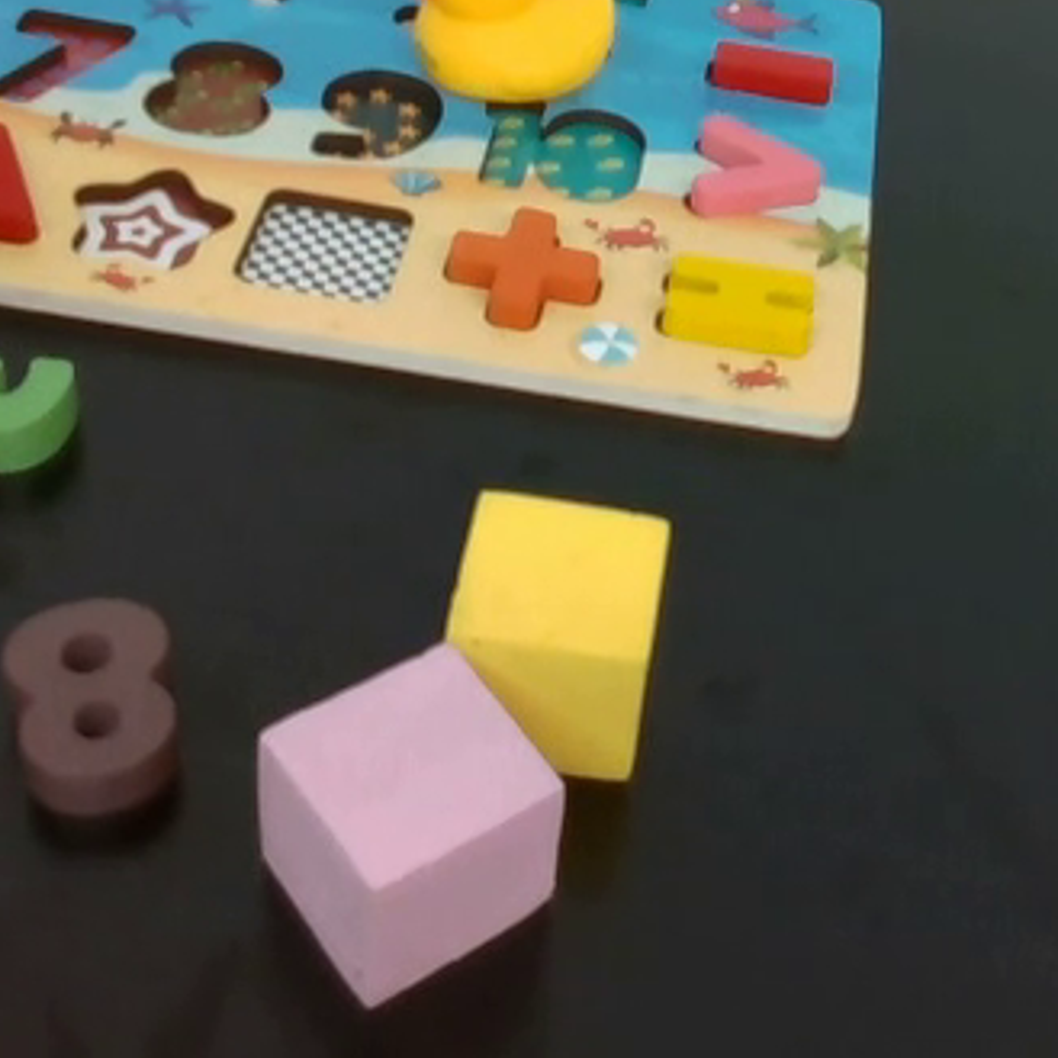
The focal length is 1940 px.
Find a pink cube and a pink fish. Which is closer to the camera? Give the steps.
Pink cube: pixel (410, 811), depth ≈ 28.3 cm
Pink fish: pixel (744, 11), depth ≈ 51.4 cm
Comparison: 28.3 < 51.4
Closer: pink cube
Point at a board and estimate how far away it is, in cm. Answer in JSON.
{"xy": [165, 56], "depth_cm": 45.2}
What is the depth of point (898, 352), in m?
0.426
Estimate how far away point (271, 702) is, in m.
0.332
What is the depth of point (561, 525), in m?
0.325
